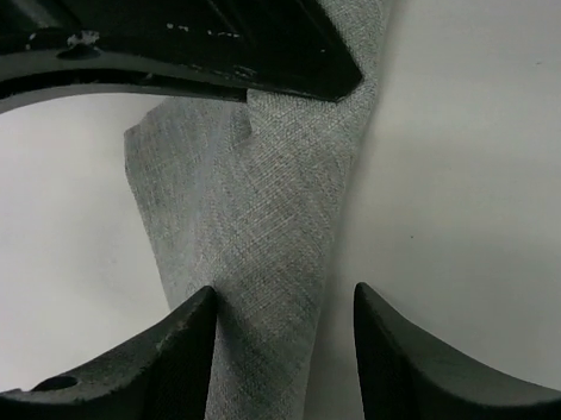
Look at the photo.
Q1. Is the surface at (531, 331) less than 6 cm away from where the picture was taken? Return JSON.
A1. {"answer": false}

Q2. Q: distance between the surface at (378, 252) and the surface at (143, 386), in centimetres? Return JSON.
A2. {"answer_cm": 9.7}

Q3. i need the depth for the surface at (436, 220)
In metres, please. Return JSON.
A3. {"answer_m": 0.144}

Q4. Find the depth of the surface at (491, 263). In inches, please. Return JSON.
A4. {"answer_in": 5.2}

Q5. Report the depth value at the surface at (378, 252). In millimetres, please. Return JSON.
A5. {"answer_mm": 154}

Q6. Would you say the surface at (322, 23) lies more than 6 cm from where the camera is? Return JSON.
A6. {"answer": true}

